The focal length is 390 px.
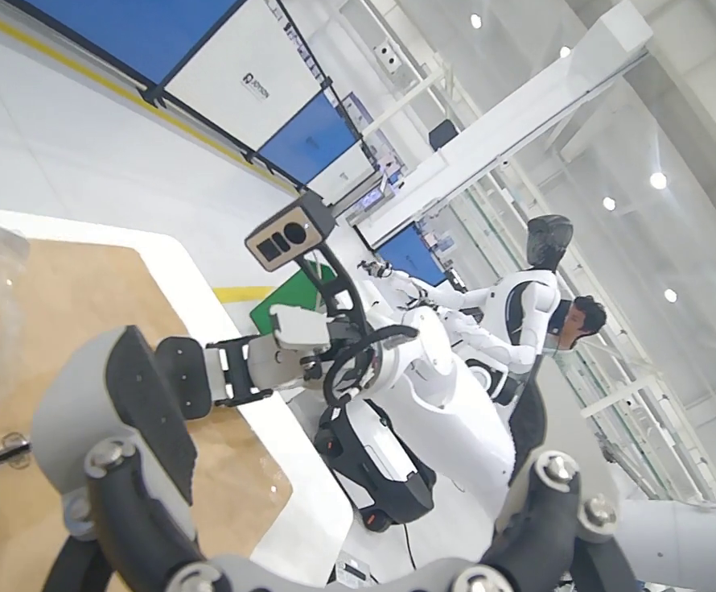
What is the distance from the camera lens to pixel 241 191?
334.6 centimetres

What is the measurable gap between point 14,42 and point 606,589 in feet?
8.87

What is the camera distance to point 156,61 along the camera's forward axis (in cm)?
254.7

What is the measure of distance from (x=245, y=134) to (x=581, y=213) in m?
4.97

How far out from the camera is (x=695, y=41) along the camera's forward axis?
3933 millimetres

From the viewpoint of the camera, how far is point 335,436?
5.613 ft

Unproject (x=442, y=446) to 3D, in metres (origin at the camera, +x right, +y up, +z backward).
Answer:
(0.088, -0.155, -0.387)

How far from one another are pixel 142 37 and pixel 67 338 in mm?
2908

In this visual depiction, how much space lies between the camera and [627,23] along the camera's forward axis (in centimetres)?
407.8

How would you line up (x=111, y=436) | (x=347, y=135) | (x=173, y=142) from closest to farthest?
(x=111, y=436)
(x=173, y=142)
(x=347, y=135)

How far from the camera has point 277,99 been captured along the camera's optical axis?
354.7 centimetres

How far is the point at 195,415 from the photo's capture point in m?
0.25

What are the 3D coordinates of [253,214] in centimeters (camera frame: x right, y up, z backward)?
(-87.4, 67.9, -324.7)

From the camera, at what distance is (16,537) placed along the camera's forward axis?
130 millimetres

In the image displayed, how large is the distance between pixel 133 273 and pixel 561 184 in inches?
271.54

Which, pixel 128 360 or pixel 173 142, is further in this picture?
pixel 173 142

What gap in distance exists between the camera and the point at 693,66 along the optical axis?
395.7 cm

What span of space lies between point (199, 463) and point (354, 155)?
536.2 centimetres

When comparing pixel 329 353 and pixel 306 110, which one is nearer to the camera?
pixel 329 353

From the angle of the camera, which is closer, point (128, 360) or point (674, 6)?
point (128, 360)

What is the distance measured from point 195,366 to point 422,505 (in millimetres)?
1789

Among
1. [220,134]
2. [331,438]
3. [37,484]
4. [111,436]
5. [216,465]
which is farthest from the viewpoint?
[220,134]

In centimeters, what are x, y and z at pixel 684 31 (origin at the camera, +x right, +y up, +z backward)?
(332.5, 271.5, -395.5)
